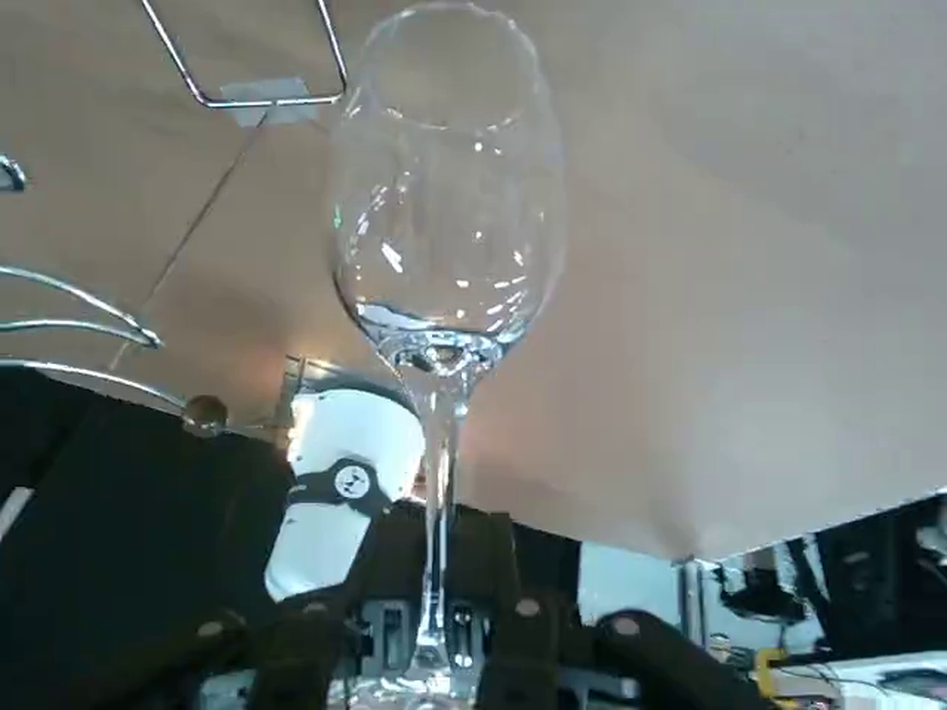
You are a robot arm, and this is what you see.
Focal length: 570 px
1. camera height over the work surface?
approx. 36.0 cm
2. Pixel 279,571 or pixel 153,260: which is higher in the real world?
pixel 279,571
